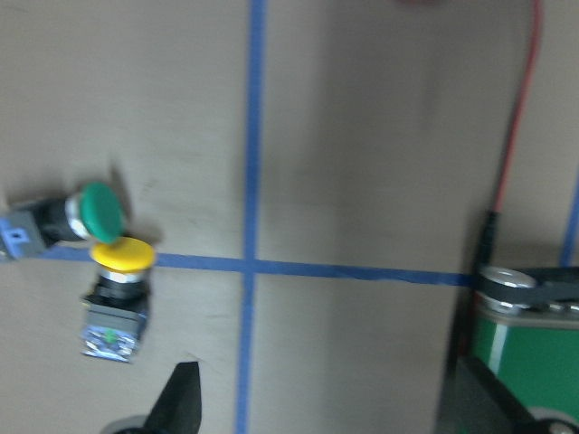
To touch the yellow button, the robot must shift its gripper 12.0 centimetres left, 2.0 centimetres up and 11.7 centimetres forward.
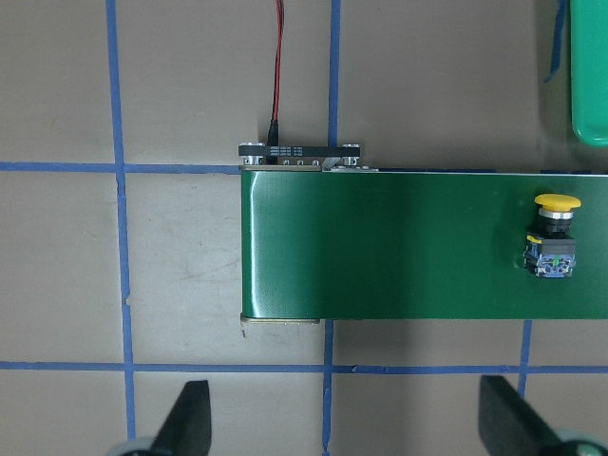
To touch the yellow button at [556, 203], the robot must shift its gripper 22.5 centimetres right, 5.2 centimetres up and 27.2 centimetres forward.
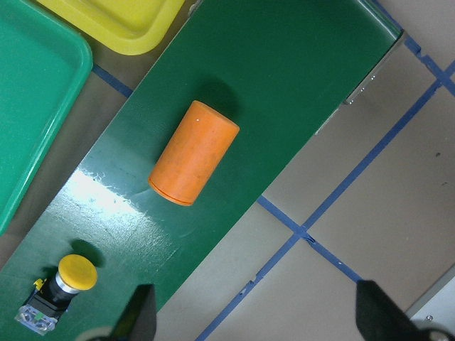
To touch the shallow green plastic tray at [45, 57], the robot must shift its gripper 20.1 centimetres left, 15.4 centimetres up and 19.6 centimetres forward.
